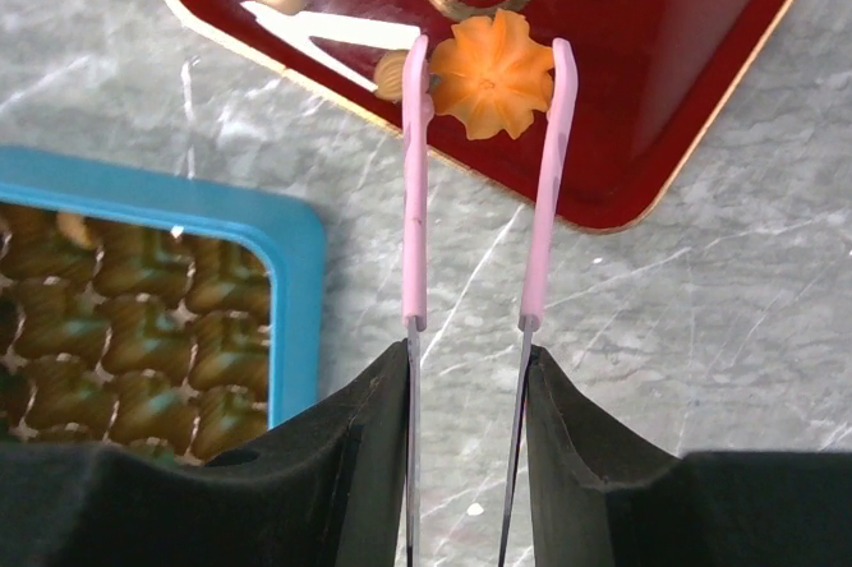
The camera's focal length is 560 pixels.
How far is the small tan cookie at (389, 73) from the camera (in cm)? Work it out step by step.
Physical size: about 2.0 cm
Endpoints: (386, 99), (392, 51)
Apparent size = sqrt((392 - 386)^2 + (99 - 51)^2) = 48 px
Distance = focal length * physical size / apparent size = 560 * 2.0 / 48 = 23.3 cm
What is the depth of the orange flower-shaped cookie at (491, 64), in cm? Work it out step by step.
Physical size: about 3.8 cm
Endpoints: (490, 18), (494, 136)
Apparent size = sqrt((494 - 490)^2 + (136 - 18)^2) = 118 px
Distance = focal length * physical size / apparent size = 560 * 3.8 / 118 = 18.0 cm
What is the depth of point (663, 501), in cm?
4.1
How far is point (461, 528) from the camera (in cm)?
36.1
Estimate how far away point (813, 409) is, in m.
0.315
